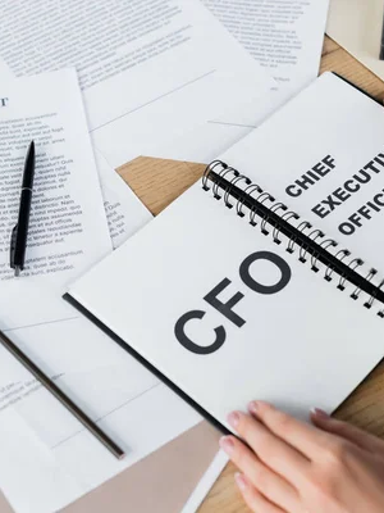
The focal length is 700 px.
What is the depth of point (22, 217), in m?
0.68
